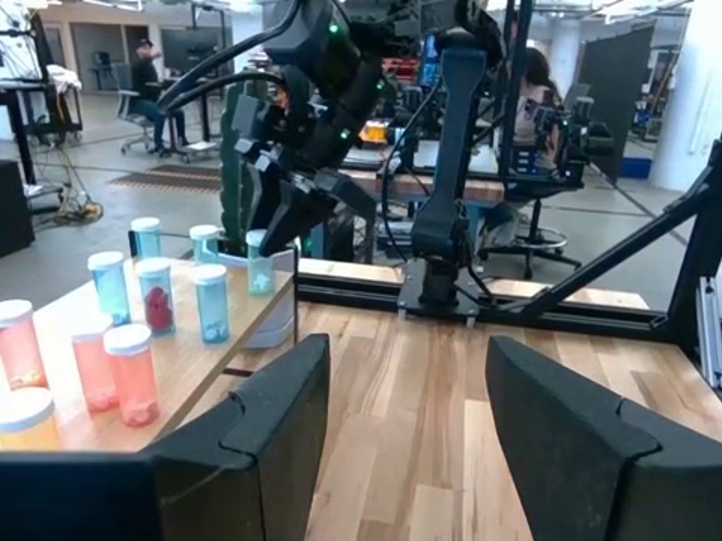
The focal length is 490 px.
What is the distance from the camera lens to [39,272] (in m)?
2.857

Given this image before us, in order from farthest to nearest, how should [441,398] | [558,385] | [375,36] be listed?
[441,398]
[375,36]
[558,385]

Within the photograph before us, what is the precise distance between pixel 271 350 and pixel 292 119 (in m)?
0.327

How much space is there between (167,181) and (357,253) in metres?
2.976

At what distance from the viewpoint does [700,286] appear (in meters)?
0.664

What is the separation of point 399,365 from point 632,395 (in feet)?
0.955

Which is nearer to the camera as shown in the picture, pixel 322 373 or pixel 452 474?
pixel 322 373

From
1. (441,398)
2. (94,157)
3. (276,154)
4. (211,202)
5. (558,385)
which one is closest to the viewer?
(558,385)

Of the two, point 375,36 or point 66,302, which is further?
point 66,302

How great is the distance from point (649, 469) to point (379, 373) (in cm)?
57.6

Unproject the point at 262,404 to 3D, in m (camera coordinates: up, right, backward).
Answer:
(-0.020, -0.014, -0.071)

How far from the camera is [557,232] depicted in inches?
139.52

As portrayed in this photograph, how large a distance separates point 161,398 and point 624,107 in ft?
12.748

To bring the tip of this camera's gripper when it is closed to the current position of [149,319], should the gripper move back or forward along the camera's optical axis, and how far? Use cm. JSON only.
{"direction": "forward", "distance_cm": 30.5}

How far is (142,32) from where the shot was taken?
209.50 inches

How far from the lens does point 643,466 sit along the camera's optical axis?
5.6 centimetres

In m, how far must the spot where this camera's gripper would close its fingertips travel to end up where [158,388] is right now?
0.291

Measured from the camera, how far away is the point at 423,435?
0.518 m

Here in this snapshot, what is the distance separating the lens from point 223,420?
0.217 feet

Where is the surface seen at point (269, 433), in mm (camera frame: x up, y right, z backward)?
(-21, -12, -62)

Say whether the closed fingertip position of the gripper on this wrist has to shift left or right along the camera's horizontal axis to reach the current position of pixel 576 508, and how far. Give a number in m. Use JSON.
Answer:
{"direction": "right", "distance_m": 0.019}

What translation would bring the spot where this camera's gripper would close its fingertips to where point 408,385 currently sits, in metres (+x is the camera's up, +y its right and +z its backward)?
(-0.122, 0.045, -0.489)

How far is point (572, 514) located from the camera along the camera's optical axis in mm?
71

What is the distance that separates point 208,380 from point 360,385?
0.263m

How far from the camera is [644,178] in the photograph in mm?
5312

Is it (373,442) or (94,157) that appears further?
(94,157)

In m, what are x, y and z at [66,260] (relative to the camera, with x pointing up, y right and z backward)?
(0.059, -1.800, -3.007)
